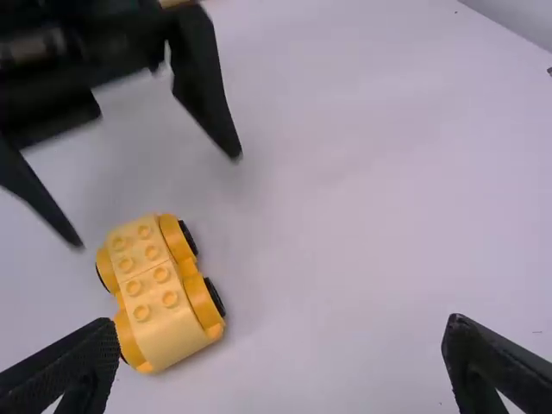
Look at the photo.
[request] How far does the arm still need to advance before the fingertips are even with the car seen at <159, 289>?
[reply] 81 millimeters.
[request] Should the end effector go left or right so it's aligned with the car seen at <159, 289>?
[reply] Left.
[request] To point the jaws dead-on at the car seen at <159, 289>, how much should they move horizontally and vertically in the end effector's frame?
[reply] Left by 67 millimeters and down by 50 millimeters.
